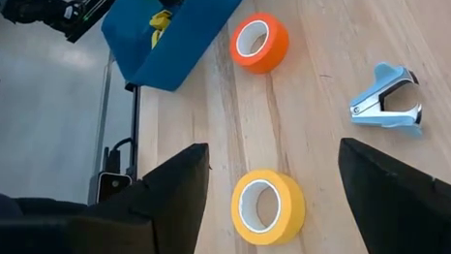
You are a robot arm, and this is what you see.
With pixel rows counted downward from the top edge, which has the larger row number, the roll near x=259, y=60 or the yellow tape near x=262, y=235?
A) the yellow tape
B) the roll
A
Counting pixel columns from the left edge, does the blue-grey stapler remover come before the middle column?
A) yes
B) no
B
Using screen coordinates where y increases downward, is the dy needed to move a cursor from the roll to the yellow tape positive or negative?
A) negative
B) positive
B
Should the camera pan right to bring the blue-grey stapler remover to the centre of the shot?
A) no
B) yes
B
